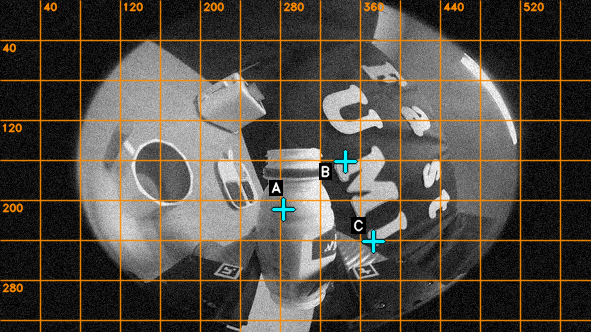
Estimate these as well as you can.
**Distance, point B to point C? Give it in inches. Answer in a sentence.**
I get 20.8 inches.

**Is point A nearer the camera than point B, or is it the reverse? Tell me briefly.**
Point A, it seems.

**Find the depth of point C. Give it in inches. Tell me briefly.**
Roughly 26.3 inches.

